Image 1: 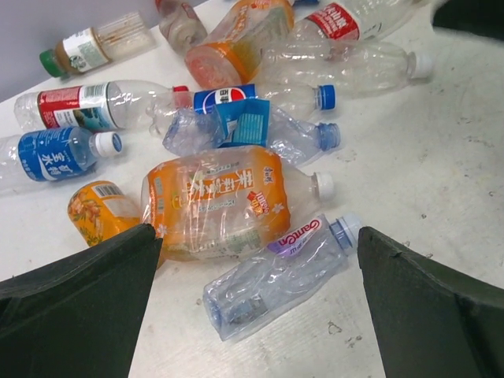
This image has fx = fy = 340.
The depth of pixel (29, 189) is 48.1 centimetres.
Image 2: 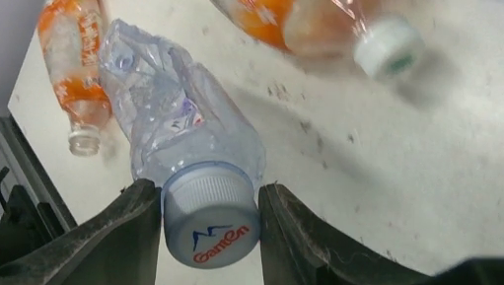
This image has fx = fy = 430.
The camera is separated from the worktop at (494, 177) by 20.9 centimetres.
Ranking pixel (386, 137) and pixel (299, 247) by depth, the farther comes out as pixel (386, 137).
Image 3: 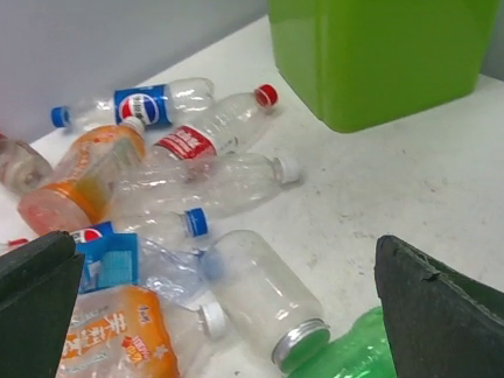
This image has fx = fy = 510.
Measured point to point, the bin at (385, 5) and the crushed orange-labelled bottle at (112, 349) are 44.9 centimetres apart.
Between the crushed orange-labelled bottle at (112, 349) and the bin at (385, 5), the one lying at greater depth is the bin.
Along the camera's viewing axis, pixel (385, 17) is 56.9 centimetres out.
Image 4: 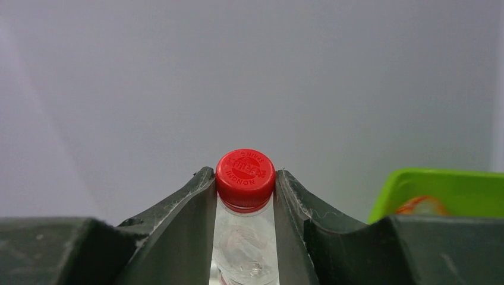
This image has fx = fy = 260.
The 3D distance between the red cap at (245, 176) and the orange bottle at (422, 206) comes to 52.8 centimetres.
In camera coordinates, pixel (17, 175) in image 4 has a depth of 73.7 centimetres.
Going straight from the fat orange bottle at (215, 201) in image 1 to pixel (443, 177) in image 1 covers 25.7 centimetres.
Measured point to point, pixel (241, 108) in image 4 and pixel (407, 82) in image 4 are 38.7 centimetres apart.
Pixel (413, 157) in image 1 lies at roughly 39.2 centimetres from the camera.
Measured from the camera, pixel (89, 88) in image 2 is 40.3 centimetres away.
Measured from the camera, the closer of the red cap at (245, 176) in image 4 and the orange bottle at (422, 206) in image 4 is the red cap.
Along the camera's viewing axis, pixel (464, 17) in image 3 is 61.4 centimetres out.
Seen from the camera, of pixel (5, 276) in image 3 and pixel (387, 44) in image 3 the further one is pixel (387, 44) in image 3.
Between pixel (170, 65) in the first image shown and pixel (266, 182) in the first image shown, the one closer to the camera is pixel (266, 182) in the first image shown.
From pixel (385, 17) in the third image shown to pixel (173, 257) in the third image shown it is 35.5 centimetres.
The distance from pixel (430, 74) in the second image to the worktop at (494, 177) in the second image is 6.1 centimetres.
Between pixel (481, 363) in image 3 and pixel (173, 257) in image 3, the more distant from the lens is pixel (173, 257) in image 3.
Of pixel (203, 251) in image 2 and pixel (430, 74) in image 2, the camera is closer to pixel (203, 251) in image 2.
